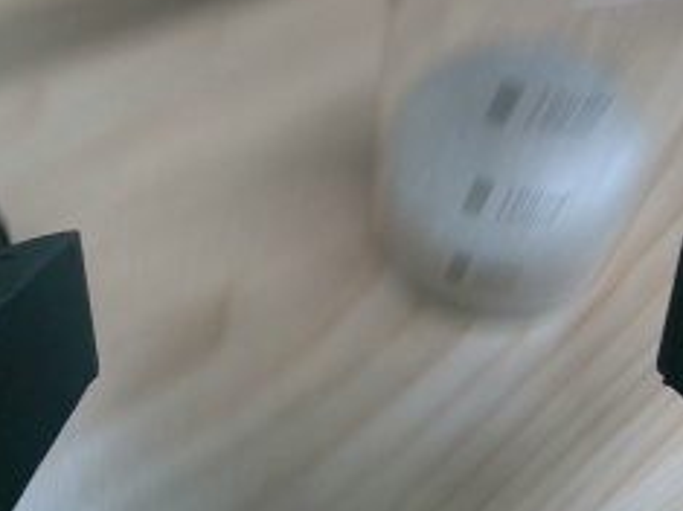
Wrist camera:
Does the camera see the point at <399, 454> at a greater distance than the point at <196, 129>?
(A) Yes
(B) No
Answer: B
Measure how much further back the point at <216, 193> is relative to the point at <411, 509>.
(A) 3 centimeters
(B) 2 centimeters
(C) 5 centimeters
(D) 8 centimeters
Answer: C
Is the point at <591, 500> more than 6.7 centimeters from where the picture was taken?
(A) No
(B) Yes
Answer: B
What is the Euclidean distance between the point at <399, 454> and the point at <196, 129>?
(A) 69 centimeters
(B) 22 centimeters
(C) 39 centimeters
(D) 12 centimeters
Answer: D
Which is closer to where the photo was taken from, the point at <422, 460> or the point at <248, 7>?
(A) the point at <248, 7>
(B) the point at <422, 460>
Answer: B
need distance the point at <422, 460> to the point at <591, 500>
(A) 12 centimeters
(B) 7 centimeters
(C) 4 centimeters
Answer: C
